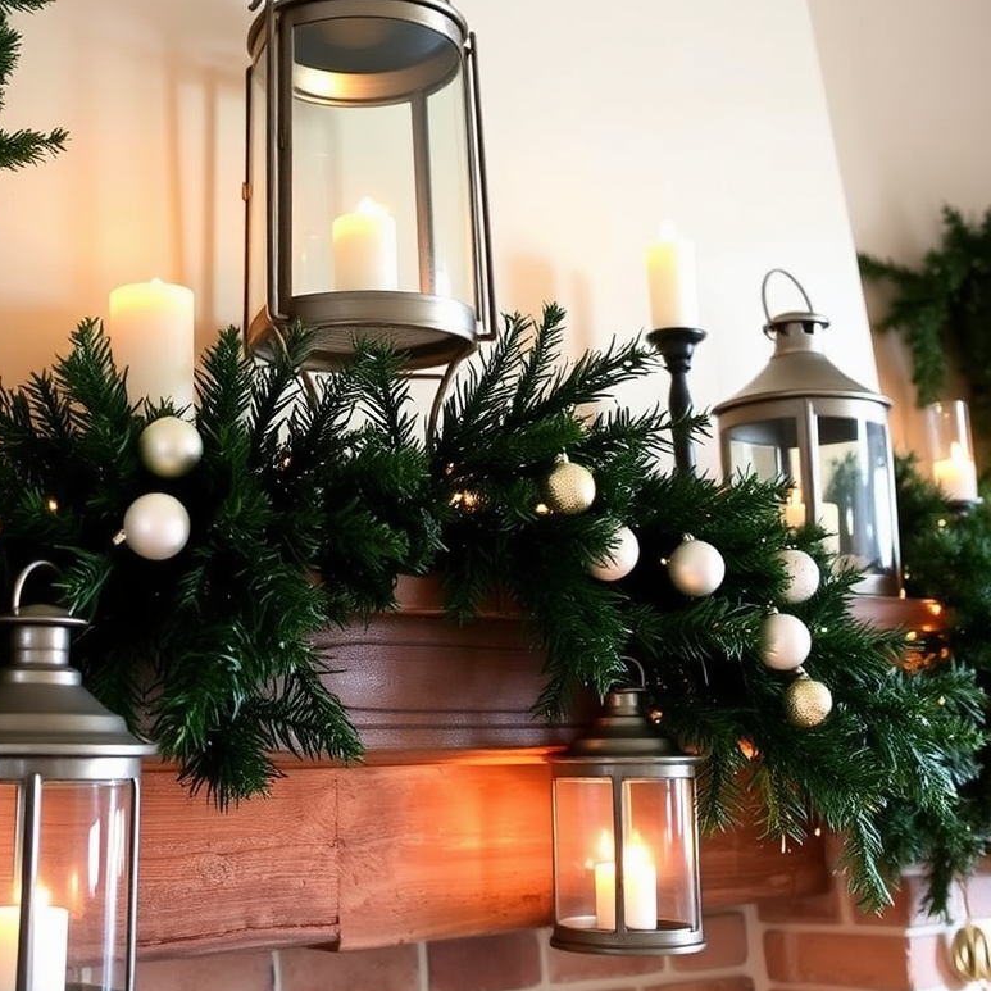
Q1. In the actual world, the metal lantern located at [364, 153] is how far from the black candlestick holder located at [678, 386]? No need to be exact.
A1. 0.4 metres

Q2. Can you see whether the white pillar candle located at [154, 340] or the black candlestick holder is farther from the camera?
A2. the black candlestick holder

Q3. Identify whichever of the point at [768, 235] and the point at [273, 909] lies farther from the camera.
A3. the point at [768, 235]

Q4. Give the depth of the metal lantern located at [364, 153] relative to the camera. No need to be exact.
A4. 2.0 metres

Q5. Checking: how far is the point at [107, 166] from my camera right now? No need to be exact.
A5. 2.0 metres

